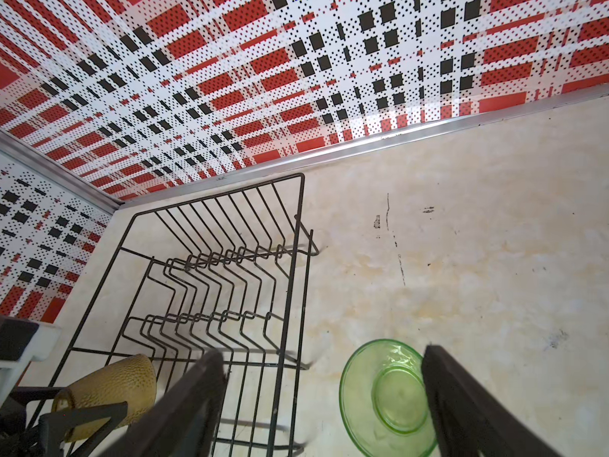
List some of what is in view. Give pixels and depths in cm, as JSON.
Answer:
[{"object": "amber cup", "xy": [111, 385], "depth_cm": 31.6}]

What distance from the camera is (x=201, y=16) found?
38.7 centimetres

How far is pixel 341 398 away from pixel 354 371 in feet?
0.076

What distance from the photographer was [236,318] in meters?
0.420

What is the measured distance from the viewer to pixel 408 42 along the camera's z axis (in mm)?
378

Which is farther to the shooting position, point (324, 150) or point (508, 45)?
point (324, 150)

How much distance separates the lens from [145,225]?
2.179 ft

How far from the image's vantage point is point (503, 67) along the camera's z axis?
1.235 ft

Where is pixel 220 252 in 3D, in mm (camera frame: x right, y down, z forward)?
(-158, 43, 504)

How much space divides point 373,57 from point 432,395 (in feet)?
1.486

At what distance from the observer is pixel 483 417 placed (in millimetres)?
60

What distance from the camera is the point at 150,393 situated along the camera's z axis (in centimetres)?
34.3

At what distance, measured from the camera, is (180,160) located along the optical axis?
66.4cm

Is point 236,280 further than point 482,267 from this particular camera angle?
Yes

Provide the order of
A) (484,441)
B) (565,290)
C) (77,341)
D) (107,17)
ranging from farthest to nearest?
(77,341), (107,17), (565,290), (484,441)

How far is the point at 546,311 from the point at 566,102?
1.052 feet

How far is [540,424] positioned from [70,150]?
0.956 m

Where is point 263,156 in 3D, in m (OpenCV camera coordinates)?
(-0.095, -0.162, 0.622)
